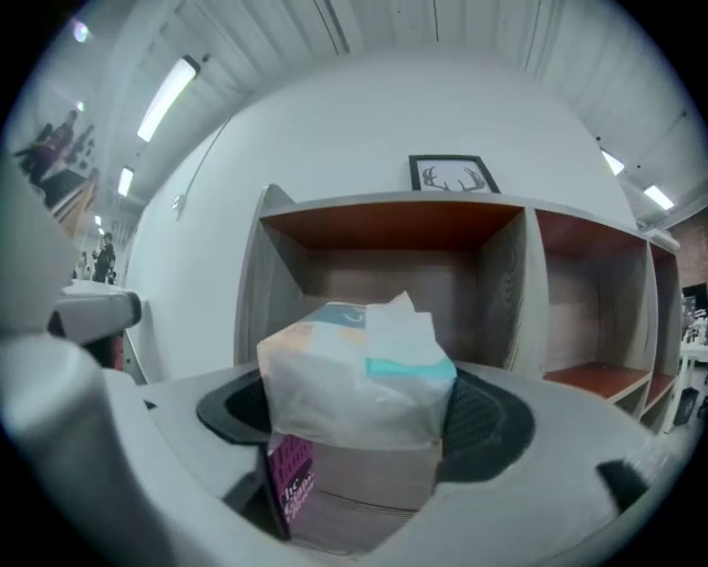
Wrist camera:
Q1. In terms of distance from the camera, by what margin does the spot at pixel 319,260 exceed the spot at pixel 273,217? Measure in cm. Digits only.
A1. 11.3

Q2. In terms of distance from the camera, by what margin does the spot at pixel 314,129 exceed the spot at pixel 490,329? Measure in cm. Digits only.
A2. 23.8

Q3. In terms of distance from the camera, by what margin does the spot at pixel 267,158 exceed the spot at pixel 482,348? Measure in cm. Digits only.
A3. 26.0

